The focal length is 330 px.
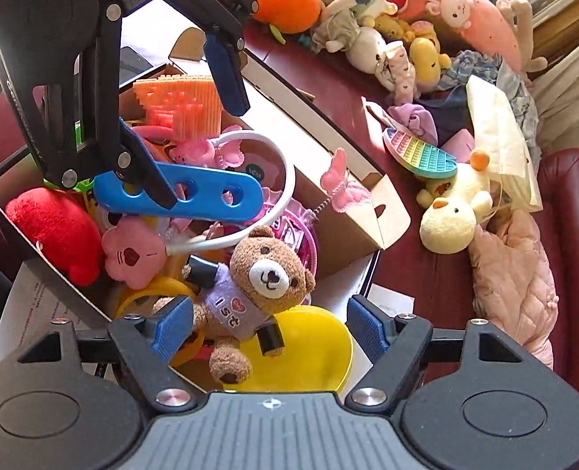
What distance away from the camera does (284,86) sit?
50.2cm

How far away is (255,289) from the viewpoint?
0.729ft

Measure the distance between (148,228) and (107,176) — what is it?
4.8 centimetres

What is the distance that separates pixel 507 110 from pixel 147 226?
30.93 inches

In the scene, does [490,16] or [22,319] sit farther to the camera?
[490,16]

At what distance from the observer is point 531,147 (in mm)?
896

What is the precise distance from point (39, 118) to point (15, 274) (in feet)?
0.898

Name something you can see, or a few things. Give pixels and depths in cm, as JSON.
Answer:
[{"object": "yellow bowl", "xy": [308, 355], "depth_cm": 24.6}, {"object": "box", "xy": [352, 217], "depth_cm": 34.9}, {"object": "brown teddy bear", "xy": [259, 284], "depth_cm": 22.0}]

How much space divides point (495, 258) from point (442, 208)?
23.6cm

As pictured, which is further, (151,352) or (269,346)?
(269,346)

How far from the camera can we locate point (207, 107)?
253mm

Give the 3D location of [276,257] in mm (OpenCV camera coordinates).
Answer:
(-9, 15, 229)

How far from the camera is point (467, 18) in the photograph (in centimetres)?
76.1

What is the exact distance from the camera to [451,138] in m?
0.796

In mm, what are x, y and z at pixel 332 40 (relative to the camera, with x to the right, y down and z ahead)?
(106, -453, 683)

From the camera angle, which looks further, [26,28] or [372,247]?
[372,247]

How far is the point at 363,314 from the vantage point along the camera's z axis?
120 mm

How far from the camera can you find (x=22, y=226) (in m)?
0.172
